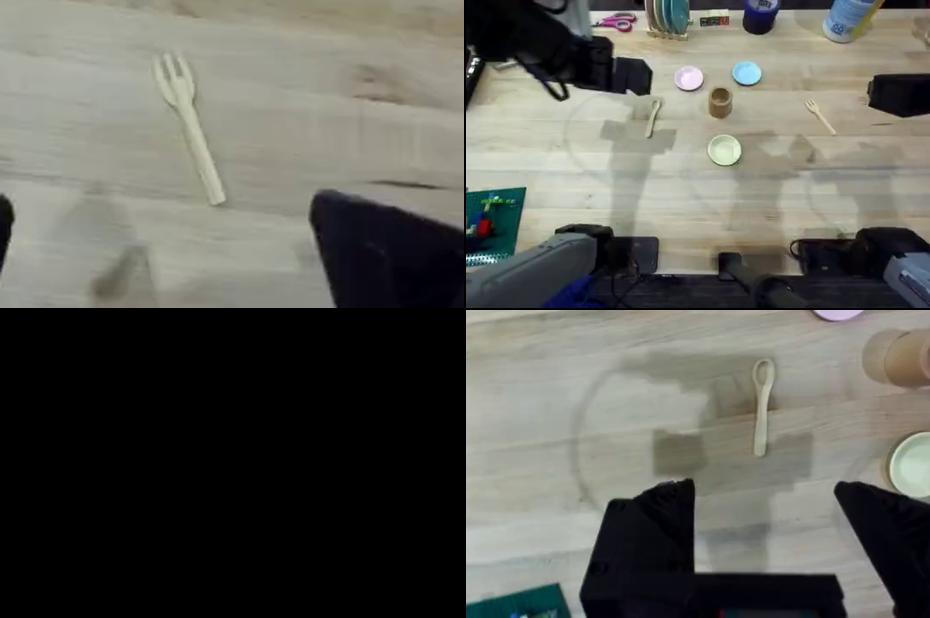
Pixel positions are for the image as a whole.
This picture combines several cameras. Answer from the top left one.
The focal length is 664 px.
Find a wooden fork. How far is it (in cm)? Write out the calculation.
Position in the image: (187, 126)
Edge pixels: (164, 51), (225, 202)
Size in pixels = √((225 - 164)² + (202 - 51)²) = 163 px
True size ≈ 11.6 cm
Depth = focal length × true size / size in pixels = 664 × 11.6 / 163 = 47.3 cm
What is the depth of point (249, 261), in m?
0.449
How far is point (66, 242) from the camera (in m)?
0.448
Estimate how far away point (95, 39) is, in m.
0.477
